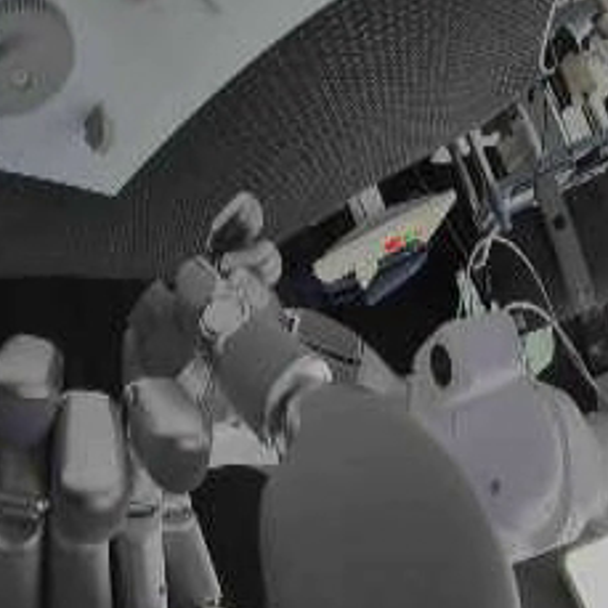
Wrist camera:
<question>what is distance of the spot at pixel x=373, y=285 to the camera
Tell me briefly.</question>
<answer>Roughly 74.0 inches.</answer>
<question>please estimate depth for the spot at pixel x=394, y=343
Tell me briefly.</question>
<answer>It's about 116.0 inches away.</answer>
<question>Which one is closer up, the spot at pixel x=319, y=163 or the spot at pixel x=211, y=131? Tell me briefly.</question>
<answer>Pretty sure it's the spot at pixel x=211, y=131.</answer>
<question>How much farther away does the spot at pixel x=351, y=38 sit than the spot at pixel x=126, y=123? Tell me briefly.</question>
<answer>It's 1.9 inches deeper.</answer>
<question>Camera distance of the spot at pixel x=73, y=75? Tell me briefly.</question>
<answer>Depth: 7.0 inches.</answer>
